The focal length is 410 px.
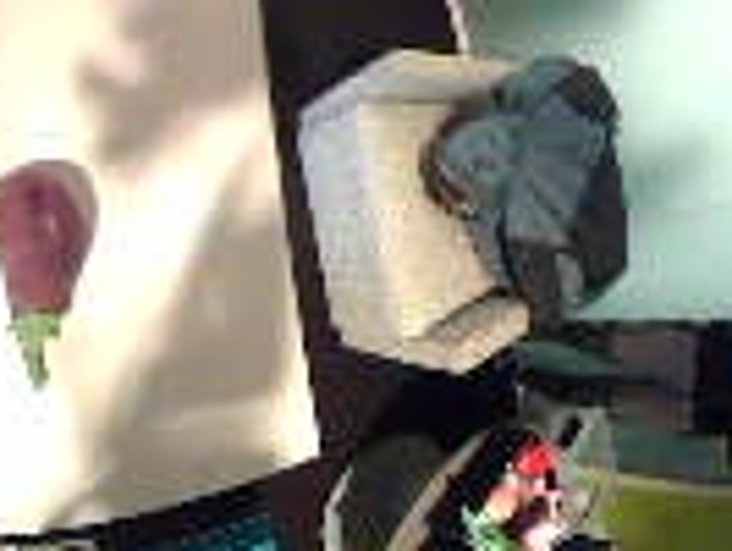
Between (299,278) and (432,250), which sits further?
(299,278)

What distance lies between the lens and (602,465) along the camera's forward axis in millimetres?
1438

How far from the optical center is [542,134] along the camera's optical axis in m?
1.158

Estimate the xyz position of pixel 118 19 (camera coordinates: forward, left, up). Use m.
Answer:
(0.380, 0.304, 0.296)

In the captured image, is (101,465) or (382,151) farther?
(382,151)

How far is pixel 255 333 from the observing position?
513 mm

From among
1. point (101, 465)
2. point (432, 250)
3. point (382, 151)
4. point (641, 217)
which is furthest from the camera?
point (641, 217)

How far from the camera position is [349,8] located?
1.539m

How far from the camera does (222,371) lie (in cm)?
48.9

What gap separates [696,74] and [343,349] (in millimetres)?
1718

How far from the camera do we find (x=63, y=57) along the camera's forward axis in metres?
0.348

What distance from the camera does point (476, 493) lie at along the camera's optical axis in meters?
1.069

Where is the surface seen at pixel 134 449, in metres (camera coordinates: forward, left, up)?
(0.425, 0.250, -0.210)

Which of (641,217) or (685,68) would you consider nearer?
(685,68)

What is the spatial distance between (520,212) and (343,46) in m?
0.986

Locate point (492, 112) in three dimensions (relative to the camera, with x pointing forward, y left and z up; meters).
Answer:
(1.192, -0.404, 0.484)

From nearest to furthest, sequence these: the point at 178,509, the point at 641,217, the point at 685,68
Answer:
the point at 178,509, the point at 685,68, the point at 641,217

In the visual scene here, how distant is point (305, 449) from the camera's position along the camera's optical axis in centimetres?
55.8

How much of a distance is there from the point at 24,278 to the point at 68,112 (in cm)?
19.6

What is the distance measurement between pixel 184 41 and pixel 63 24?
0.511 feet

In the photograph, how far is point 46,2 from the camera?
323mm

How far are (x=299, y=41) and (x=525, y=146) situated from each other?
36.56 inches

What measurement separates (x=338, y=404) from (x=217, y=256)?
3.811 feet
